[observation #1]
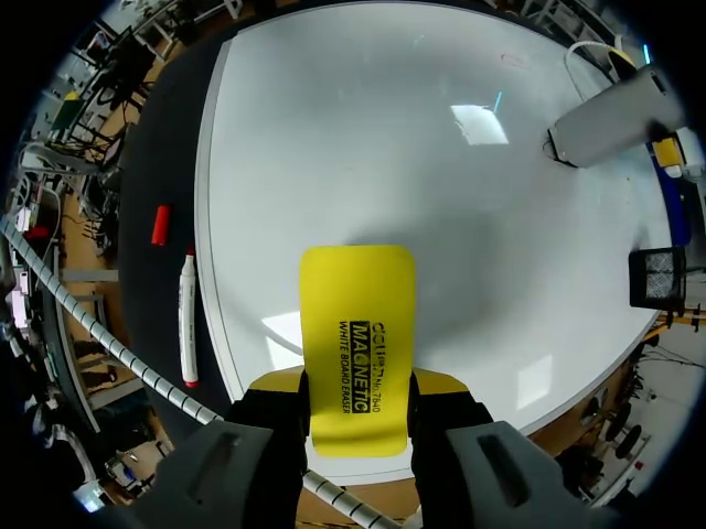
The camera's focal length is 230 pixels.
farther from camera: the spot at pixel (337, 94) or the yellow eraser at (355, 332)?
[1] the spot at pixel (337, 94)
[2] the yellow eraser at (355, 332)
[1] the spot at pixel (337, 94)
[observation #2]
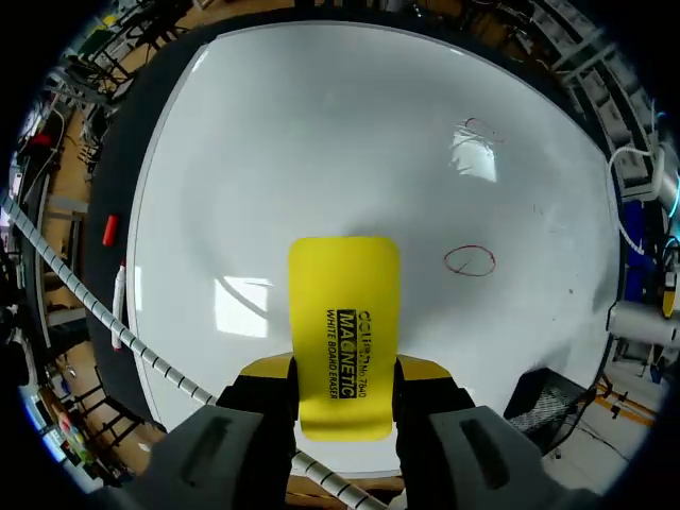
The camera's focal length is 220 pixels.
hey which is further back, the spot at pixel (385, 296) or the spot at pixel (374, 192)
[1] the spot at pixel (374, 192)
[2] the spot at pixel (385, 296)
[1] the spot at pixel (374, 192)
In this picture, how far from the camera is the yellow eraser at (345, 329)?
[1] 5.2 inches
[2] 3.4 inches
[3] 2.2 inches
[2] 3.4 inches
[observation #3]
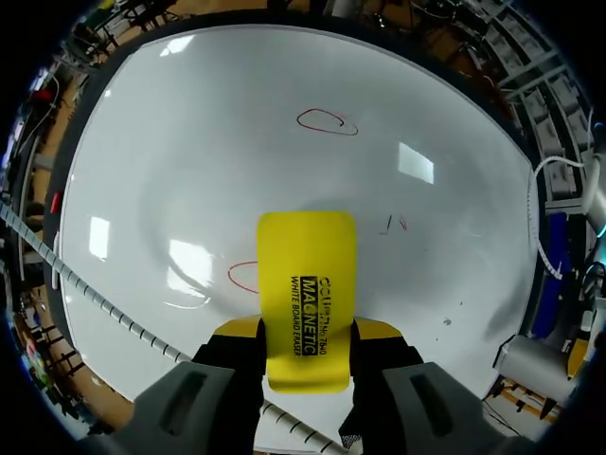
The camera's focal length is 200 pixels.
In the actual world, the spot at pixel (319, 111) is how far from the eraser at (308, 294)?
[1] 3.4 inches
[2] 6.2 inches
[2] 6.2 inches
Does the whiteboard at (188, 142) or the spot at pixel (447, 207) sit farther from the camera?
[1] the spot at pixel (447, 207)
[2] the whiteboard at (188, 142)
[1] the spot at pixel (447, 207)
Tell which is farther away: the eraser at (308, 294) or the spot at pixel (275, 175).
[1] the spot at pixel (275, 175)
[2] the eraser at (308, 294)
[1] the spot at pixel (275, 175)
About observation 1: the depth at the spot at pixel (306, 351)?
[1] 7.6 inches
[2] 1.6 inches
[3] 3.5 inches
[3] 3.5 inches
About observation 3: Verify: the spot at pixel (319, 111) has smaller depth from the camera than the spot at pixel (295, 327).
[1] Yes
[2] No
[2] No
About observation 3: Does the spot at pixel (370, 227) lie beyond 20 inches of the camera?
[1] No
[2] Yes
[1] No
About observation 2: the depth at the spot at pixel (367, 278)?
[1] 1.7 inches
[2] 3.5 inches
[2] 3.5 inches
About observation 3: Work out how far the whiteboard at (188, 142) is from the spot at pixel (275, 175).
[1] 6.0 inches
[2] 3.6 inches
[2] 3.6 inches
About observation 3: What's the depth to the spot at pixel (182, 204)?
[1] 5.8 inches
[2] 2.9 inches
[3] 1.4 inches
[1] 5.8 inches
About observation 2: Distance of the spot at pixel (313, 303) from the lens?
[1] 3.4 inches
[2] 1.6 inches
[1] 3.4 inches
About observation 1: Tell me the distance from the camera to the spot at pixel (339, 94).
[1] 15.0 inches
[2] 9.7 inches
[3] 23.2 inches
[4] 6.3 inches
[4] 6.3 inches
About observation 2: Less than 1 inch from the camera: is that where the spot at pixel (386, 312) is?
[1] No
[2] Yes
[1] No
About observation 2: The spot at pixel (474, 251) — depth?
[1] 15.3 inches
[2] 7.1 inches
[2] 7.1 inches
